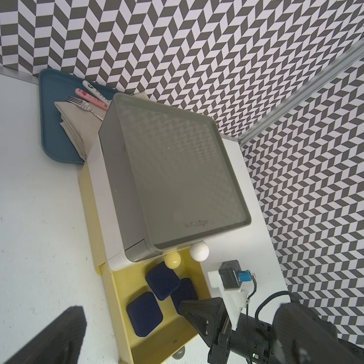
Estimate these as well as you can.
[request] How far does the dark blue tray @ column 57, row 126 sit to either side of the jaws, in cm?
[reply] left 23.7
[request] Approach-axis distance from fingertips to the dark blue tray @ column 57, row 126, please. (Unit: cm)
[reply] 37.6
